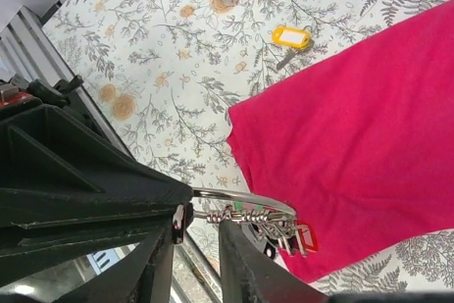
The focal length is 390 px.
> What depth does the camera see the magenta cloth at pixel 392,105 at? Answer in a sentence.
From the viewpoint of this photo, the magenta cloth at pixel 392,105 is 15.3 inches away.
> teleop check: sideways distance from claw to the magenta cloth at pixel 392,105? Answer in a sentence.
The TCP must translate sideways to align with the magenta cloth at pixel 392,105, by 7.8 inches to the right.
